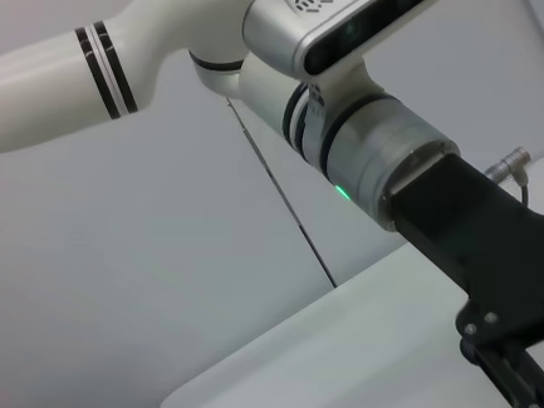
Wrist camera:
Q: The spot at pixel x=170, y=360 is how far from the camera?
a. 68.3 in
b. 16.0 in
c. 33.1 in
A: c.
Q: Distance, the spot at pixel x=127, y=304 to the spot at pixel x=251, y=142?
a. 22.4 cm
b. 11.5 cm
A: a.
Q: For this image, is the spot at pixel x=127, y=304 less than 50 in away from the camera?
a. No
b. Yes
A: b.
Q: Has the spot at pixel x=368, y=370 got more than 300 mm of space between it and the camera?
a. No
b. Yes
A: b.
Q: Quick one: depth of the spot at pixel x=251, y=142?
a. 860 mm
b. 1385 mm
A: a.
